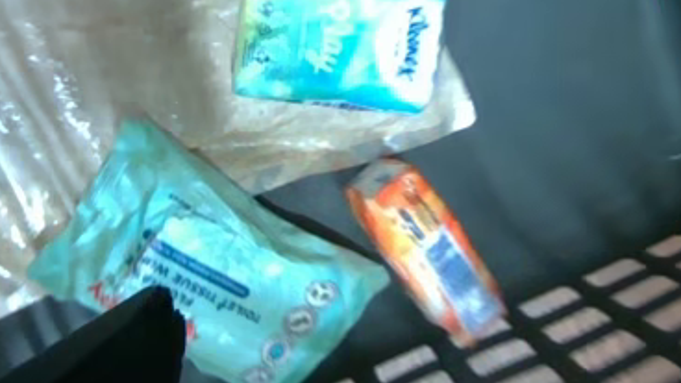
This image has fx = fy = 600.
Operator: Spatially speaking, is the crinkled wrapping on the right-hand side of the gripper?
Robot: no
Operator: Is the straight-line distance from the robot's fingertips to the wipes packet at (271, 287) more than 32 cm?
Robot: no
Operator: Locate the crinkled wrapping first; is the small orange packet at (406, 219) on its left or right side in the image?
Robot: right
